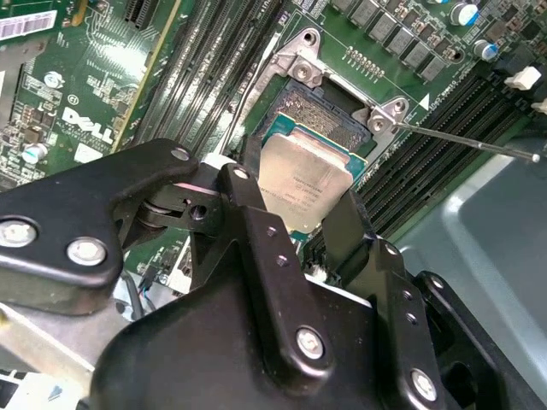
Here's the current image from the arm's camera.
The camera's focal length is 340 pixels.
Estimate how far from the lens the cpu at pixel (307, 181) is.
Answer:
The cpu at pixel (307, 181) sits 14.7 centimeters from the camera.
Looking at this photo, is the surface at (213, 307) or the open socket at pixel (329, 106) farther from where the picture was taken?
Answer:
In this photo, of the surface at (213, 307) and the open socket at pixel (329, 106), the more distant one is the open socket at pixel (329, 106).
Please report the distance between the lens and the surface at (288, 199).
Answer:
The z-distance from the camera to the surface at (288, 199) is 15.2 centimeters.
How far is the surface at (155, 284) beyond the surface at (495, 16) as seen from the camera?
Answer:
The surface at (155, 284) sits deeper in the scene than the surface at (495, 16), by 9.6 centimeters.
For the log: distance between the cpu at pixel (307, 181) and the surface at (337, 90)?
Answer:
The distance from the cpu at pixel (307, 181) to the surface at (337, 90) is 5.1 centimeters.
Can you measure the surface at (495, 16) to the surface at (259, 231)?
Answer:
Taking depth into account, the surface at (495, 16) and the surface at (259, 231) are 14.8 centimeters apart.
